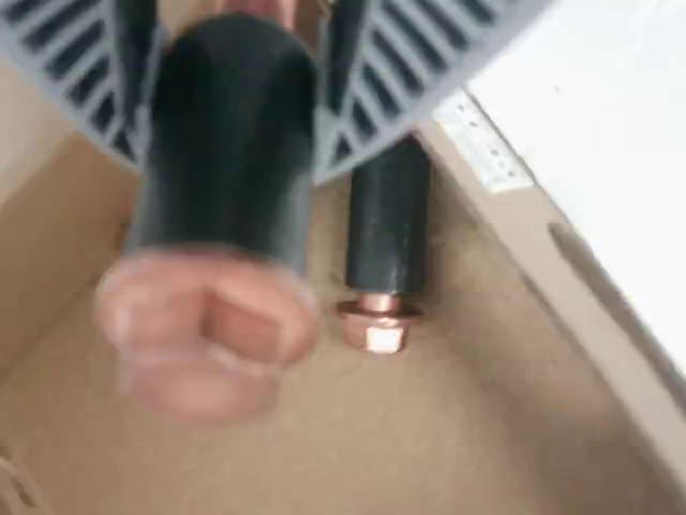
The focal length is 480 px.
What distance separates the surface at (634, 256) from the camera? 30.5 centimeters.
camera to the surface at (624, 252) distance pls 30.4 centimeters.
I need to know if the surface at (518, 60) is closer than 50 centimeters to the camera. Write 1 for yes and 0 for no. 1
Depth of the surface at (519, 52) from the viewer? 33.7 centimeters.
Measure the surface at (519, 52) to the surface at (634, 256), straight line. 15.8 centimeters.
